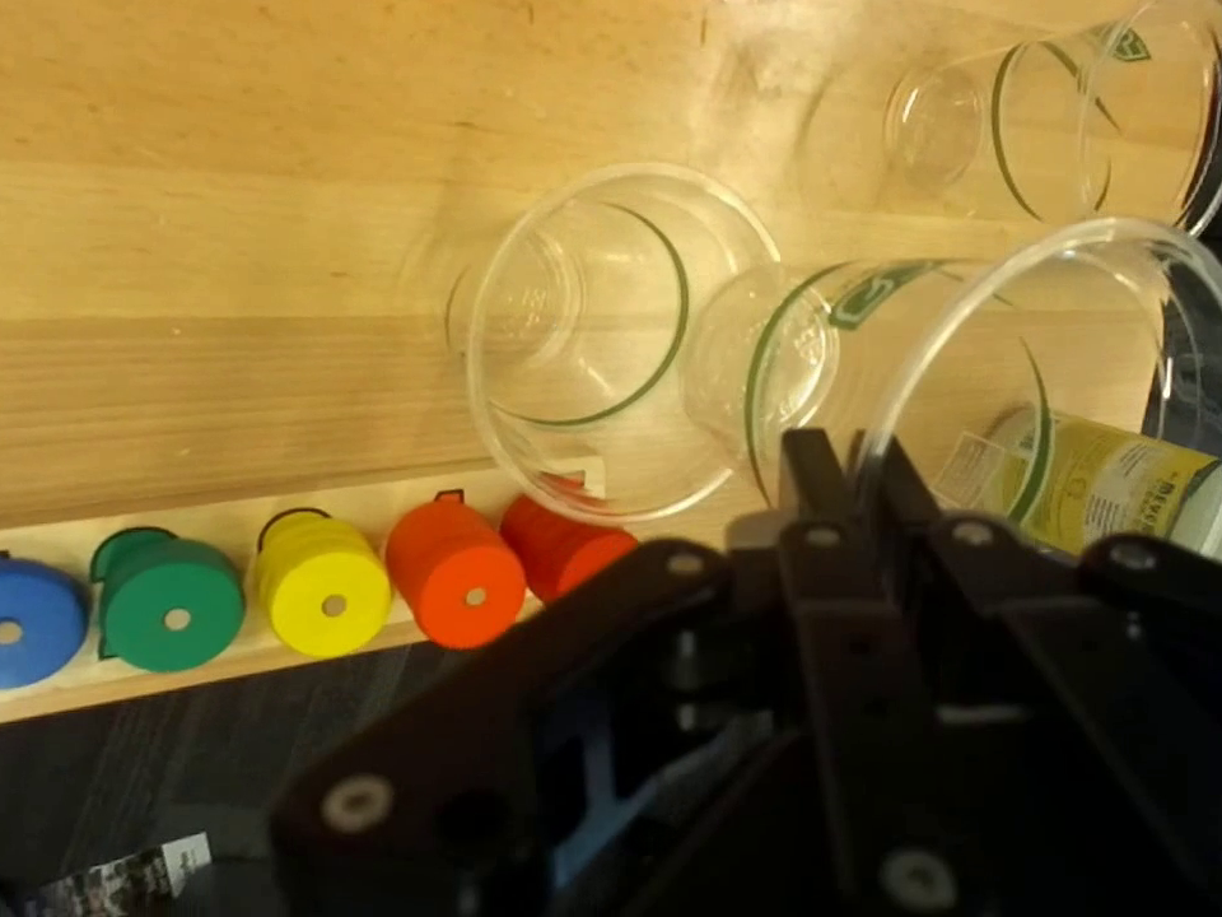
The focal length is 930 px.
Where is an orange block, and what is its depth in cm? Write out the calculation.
Position in the image: (458, 580)
Opposite edges: (406, 602), (506, 543)
Apparent size = sqrt((506 - 406)**2 + (602 - 543)**2) = 116 px
True size ~ 3.5 cm
Depth = focal length * true size / apparent size = 930 * 3.5 / 116 = 28.1 cm
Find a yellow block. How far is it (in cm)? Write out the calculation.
Position in the image: (323, 591)
Opposite edges: (281, 515), (356, 648)
Apparent size = sqrt((356 - 281)**2 + (648 - 515)**2) = 153 px
True size ~ 5.0 cm
Depth = focal length * true size / apparent size = 930 * 5.0 / 153 = 30.4 cm
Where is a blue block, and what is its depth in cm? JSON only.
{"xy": [5, 625], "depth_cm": 25.8}
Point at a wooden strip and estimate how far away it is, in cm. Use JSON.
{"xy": [69, 543], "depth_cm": 27.1}
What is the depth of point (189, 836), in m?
1.245
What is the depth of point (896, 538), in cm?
14.6
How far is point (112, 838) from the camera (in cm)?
119.1
